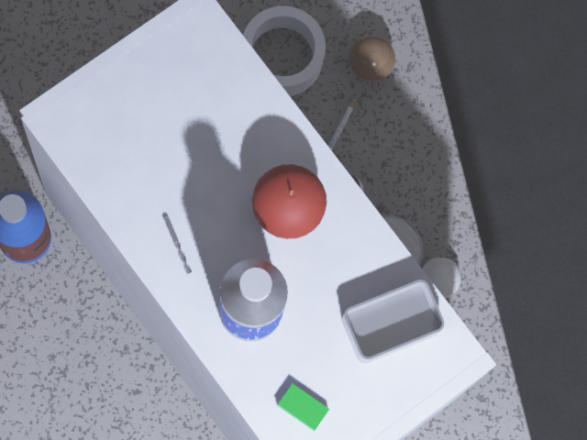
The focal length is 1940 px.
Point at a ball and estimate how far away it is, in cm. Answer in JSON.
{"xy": [444, 275], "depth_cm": 228.2}
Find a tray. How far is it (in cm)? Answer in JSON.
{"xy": [393, 321], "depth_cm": 195.3}
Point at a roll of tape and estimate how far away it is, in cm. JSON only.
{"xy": [303, 27], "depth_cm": 235.6}
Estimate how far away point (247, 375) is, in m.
1.937
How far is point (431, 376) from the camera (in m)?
1.947
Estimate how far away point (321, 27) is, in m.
2.389
